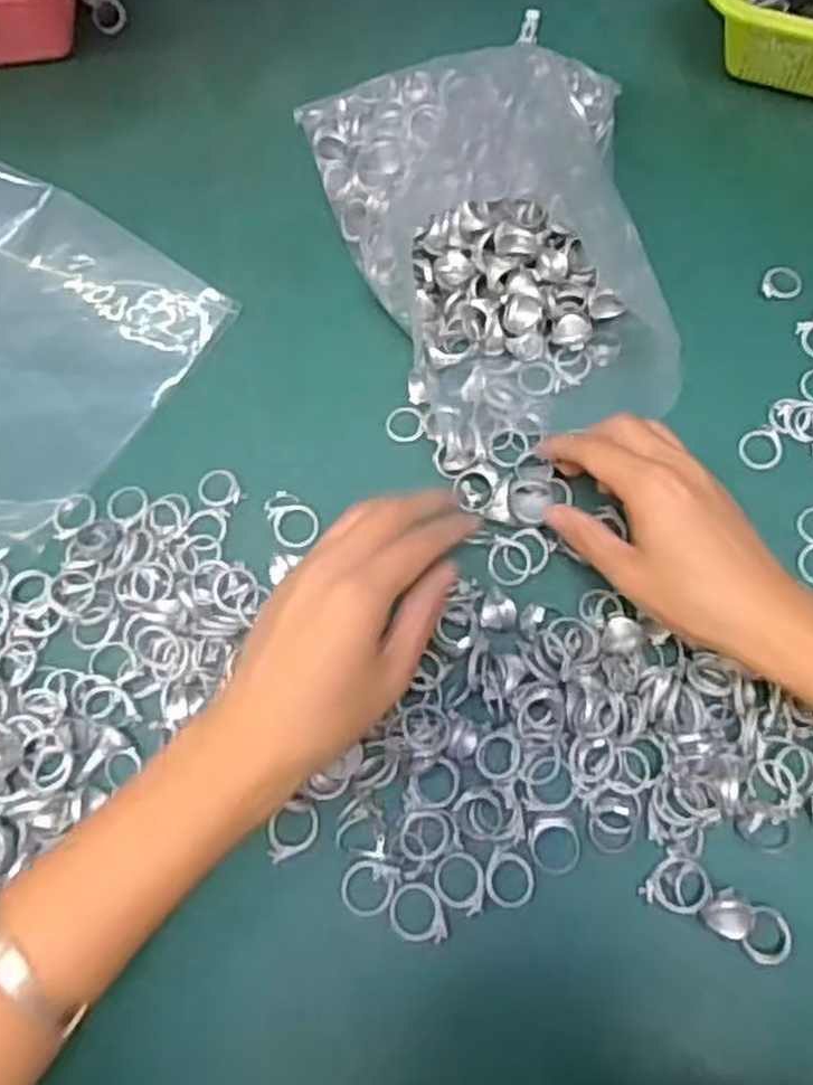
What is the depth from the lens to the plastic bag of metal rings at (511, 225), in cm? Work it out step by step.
Edges: (435, 58), (531, 446)
True span across the view ≈ 22.9 cm
Apparent span = √((531 - 435)² + (446 - 58)²) = 400 px
Focal length ≈ 900 px
Depth = focal length · true span / apparent span = 900 · 22.9 / 400 = 51.5 cm
